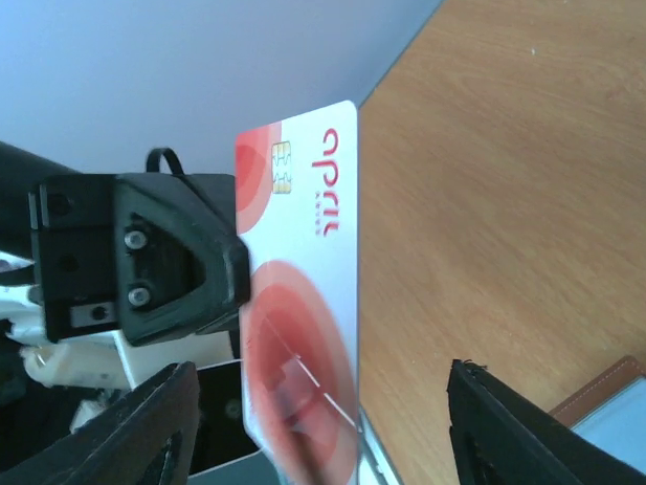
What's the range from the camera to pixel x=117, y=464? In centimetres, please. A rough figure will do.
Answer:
6
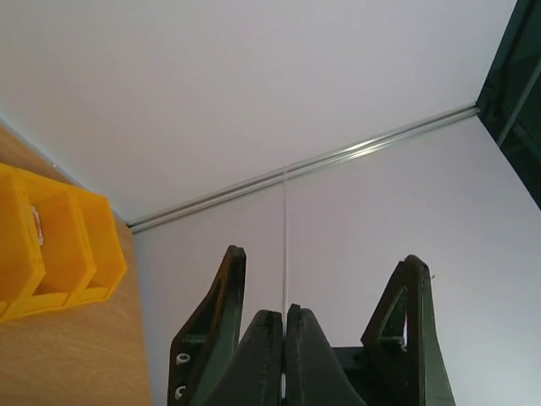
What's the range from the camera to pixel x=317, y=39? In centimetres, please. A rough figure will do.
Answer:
70
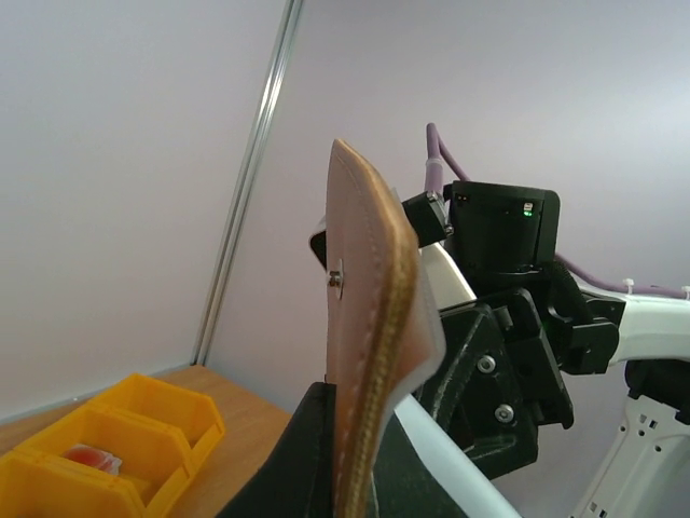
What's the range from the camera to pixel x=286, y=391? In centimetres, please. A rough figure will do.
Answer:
92
